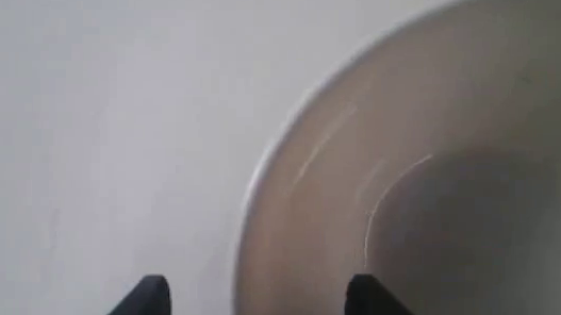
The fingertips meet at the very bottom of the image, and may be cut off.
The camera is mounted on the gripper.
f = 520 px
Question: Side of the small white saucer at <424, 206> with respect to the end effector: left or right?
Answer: right

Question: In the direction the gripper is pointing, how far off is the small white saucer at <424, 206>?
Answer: 1.3 inches

